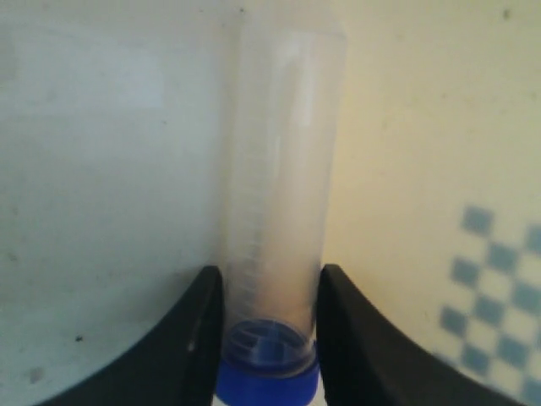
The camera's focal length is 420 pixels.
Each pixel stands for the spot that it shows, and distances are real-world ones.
* **point x=240, y=21 to point x=76, y=136 dist:** 0.05 m
* **point x=240, y=21 depth:** 0.11 m
* **point x=85, y=326 distance from point x=330, y=372:** 0.07 m
* **point x=186, y=267 distance from viewpoint:** 0.12 m
* **Distance (point x=186, y=267, point x=146, y=22):** 0.06 m
* **farther from camera (point x=146, y=22 vs point x=330, y=372):** Point x=146, y=22
* **depth to point x=76, y=136:** 0.09 m
